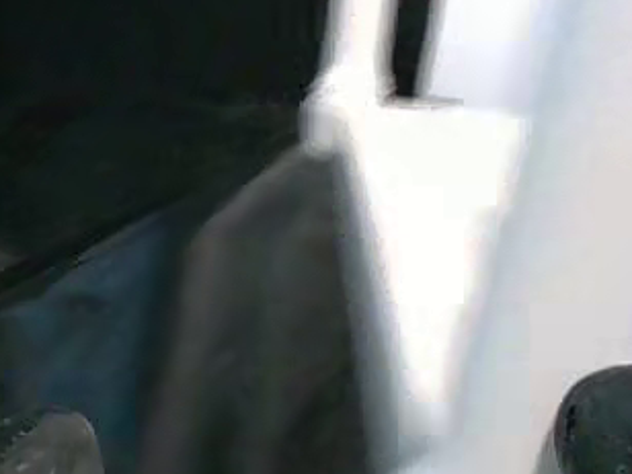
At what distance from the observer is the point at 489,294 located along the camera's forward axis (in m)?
0.110

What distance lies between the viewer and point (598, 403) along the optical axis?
9.2 cm

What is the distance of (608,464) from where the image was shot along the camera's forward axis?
87 mm

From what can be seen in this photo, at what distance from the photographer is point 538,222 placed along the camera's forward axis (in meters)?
0.103

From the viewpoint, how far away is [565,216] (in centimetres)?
10.0

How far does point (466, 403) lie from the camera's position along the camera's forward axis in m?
0.110

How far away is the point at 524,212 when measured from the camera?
4.14 inches

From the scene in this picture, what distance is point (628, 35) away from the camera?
0.305 ft
